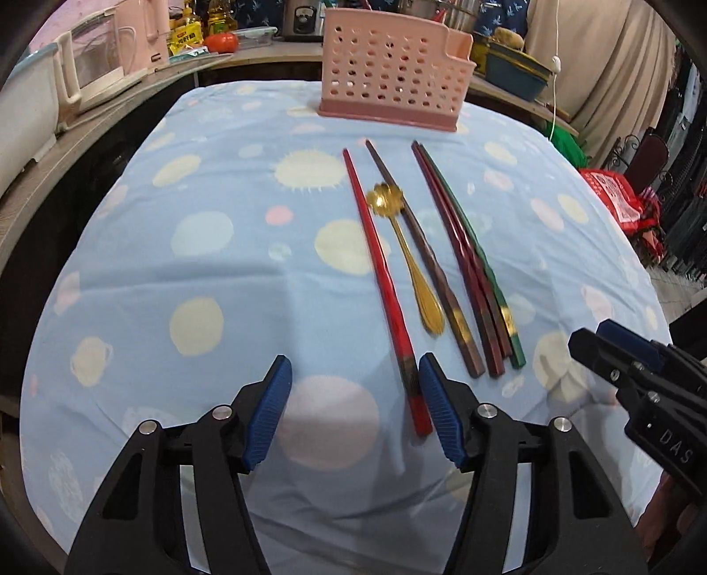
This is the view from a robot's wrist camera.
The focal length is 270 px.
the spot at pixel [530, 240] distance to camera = 19.8 cm.
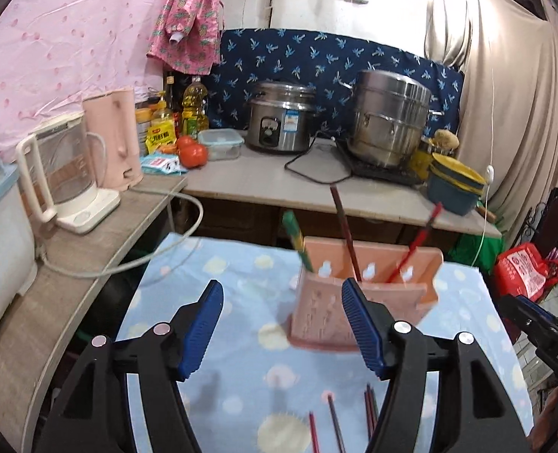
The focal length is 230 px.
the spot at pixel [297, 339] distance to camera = 29.0 cm.
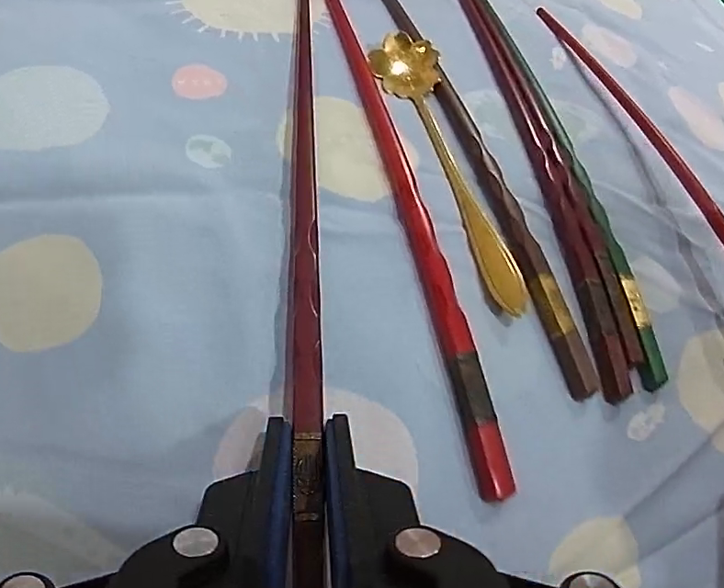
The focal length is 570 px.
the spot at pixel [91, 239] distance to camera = 14.1 cm.
